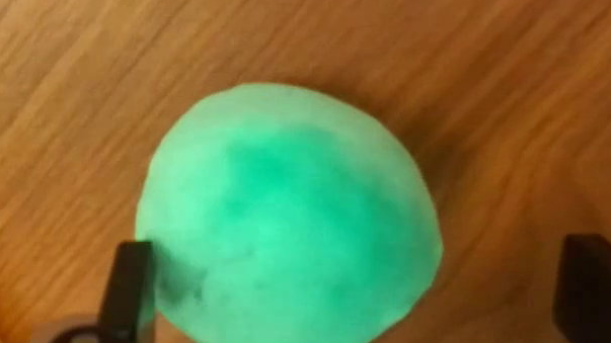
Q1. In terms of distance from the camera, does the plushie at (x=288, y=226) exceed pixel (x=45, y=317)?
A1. No

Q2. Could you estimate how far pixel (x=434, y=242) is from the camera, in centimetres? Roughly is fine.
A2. Around 18 cm

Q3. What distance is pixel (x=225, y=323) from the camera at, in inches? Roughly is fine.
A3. Around 6 in

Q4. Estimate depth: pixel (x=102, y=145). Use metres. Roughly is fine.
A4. Around 0.21 m

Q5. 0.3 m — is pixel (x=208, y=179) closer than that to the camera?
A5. Yes

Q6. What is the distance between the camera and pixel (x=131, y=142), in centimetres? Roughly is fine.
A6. Around 21 cm

